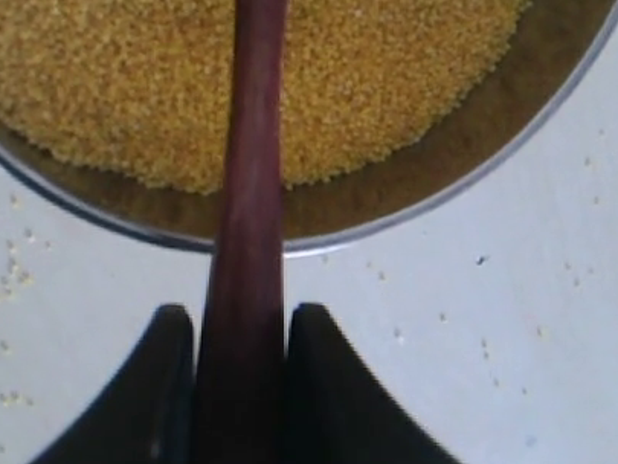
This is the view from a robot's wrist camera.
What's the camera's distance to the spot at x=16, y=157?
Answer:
12.1 centimetres from the camera.
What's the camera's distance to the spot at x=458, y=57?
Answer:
16.2 centimetres from the camera.
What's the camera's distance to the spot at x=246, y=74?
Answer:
10.7 centimetres from the camera.
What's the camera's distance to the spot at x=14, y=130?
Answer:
12.8 centimetres from the camera.
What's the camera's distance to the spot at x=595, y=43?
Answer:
14.8 centimetres from the camera.
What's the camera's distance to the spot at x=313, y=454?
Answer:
9.0 centimetres from the camera.
